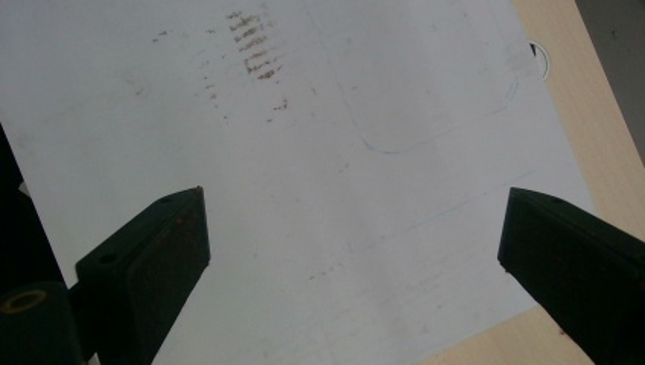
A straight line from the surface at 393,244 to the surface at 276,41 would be 22.9 cm long.
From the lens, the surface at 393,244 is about 32.4 cm away.
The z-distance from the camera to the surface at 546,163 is 34.3 cm.
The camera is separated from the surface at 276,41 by 32.1 cm.
